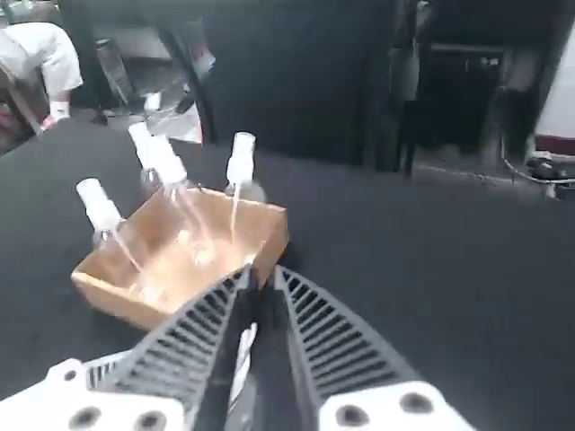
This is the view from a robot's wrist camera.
(1) quick q: the surface at 205,384 under 200 millimeters from the cam? True or false?
Solution: True.
(2) What's the camera depth reading for the cardboard box at pixel 270,235 (millimeters)? Use a full sentence.
Solution: The depth of the cardboard box at pixel 270,235 is 377 millimeters.
(3) distance from camera to the surface at 326,338 (millimeters)? Use a full sentence.
Solution: The z-distance from the camera to the surface at 326,338 is 97 millimeters.
(4) From this vantage point, how far off is the surface at 524,336 (millimeters)? Use a full sentence.
Solution: The range from the camera to the surface at 524,336 is 337 millimeters.
(5) the surface at 203,364 or the surface at 419,283 nearer to camera
Use a full sentence.
Solution: For the surface at 203,364 versus the surface at 419,283, closer to the camera is the surface at 203,364.
(6) What is the Euclidean distance between the surface at 205,384 and the cardboard box at pixel 270,235 (millimeters)? Use a full sentence.
Solution: Between the surface at 205,384 and the cardboard box at pixel 270,235, the distance is 293 millimeters.
(7) what is distance between the surface at 326,338 and the surface at 484,347
Give it in millimeters. Use a full sentence.
Solution: As the crow flies, the surface at 326,338 to the surface at 484,347 is 289 millimeters.
